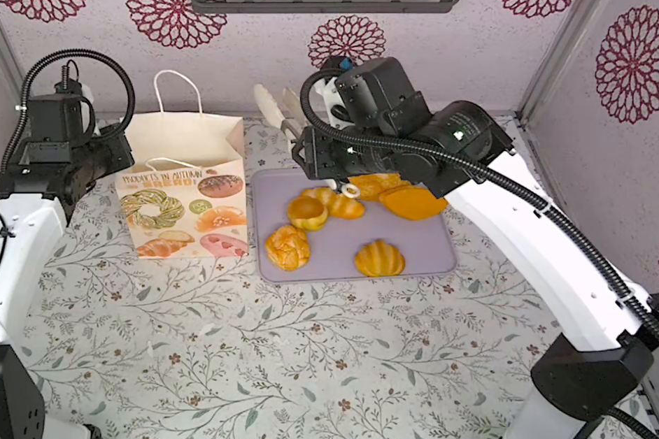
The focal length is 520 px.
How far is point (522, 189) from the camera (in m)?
0.445
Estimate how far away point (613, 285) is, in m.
0.438
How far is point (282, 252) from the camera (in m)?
0.959
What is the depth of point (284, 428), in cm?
80.9
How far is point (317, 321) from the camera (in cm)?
92.0
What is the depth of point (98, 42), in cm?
112.1
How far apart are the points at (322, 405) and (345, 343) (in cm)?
11.1
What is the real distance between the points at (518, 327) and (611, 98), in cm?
48.0
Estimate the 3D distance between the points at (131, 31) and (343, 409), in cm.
83.2
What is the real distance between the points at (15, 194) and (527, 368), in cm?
83.3
